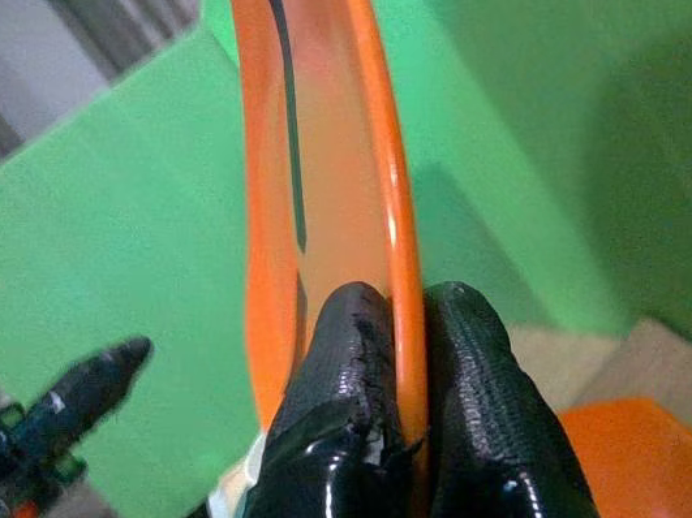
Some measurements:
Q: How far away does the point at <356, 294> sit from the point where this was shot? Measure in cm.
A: Its depth is about 8.1 cm.
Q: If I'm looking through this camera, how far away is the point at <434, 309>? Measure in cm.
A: 7.9 cm.
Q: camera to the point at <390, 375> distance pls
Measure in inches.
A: It's 2.6 in away.
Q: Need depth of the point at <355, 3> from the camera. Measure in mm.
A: About 79 mm.
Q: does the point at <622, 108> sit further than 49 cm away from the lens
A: No.
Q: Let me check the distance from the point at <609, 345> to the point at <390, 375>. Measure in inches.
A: Approximately 14.7 in.
